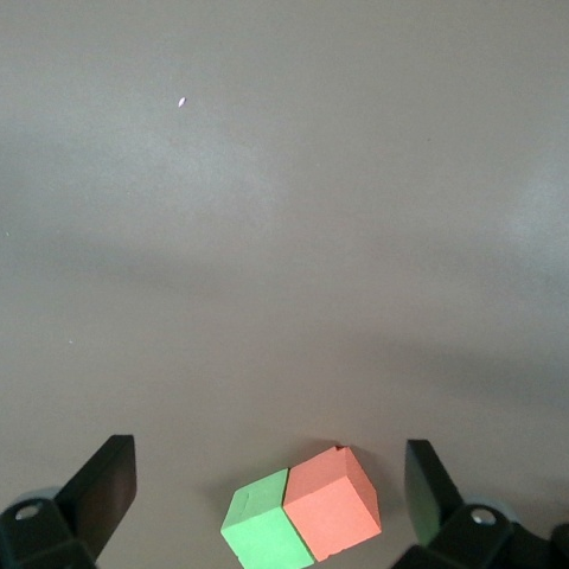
Input: In the frame, are the gripper jaws left or right of the orange block at (328, 500)?
Output: left
Input: Say left or right: where is the green cube at (257, 530) relative to the gripper in the picture?
Output: left
